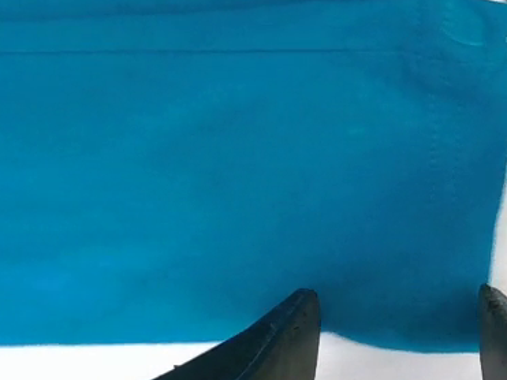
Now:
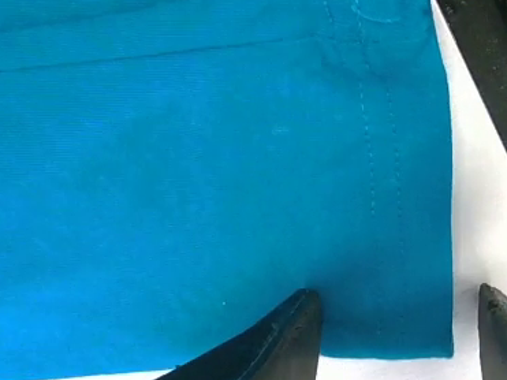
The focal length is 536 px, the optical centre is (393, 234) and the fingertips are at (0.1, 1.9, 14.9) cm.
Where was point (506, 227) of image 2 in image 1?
out of view
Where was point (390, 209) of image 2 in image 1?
[442, 213]
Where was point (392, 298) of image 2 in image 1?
[428, 295]
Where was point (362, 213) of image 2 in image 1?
[416, 214]
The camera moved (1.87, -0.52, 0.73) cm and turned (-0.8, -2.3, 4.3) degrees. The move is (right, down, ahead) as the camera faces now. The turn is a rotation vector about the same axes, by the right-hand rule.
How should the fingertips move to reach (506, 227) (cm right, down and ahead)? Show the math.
Same point in image 1: out of view, so can't triangulate
Depth ~ 14.0 cm
Right of the camera = (x - centre x) * depth / focal length = (506 - 393) * 14.0 / 536 = 3.0 cm
Down from the camera = (y - centre y) * depth / focal length = (227 - 234) * 14.0 / 536 = -0.2 cm
From the fingertips = (right, down, depth) - fingertips = (3.0, -0.2, 14.0) - (0.1, 1.9, 14.9) = (2.9, -2.1, -0.9) cm
If I closed now, would that point be between the fingertips? no
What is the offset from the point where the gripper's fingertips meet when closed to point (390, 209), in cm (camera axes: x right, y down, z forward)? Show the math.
Same point in image 1: (442, 213)
Lens distortion: small
Without the rotation = (442, 213) rotated by (0.8, 2.3, -4.3) degrees = (462, 201)
Disparity in x = 462 - 390 = 72 px
Pixels from centre = 462 - 393 = 69 px
Depth = (focal length * move right - pixels from centre * move ahead) / disparity = (536 * 1.87 - 69 * 0.73) / 72 = (1002.32 - 50.37) / 72 = 951.95 / 72 = 13.2 cm
Right of the camera = (x - centre x) * depth / focal length = (390 - 393) * 13.2 / 536 = -0.1 cm
Down from the camera = (y - centre y) * depth / focal length = (209 - 234) * 13.2 / 536 = -0.6 cm
From the fingertips = (right, down, depth) - fingertips = (-0.1, -0.6, 13.2) - (0.1, 1.9, 14.9) = (-0.2, -2.5, -1.7) cm
If I closed now, would that point be between the fingertips? no
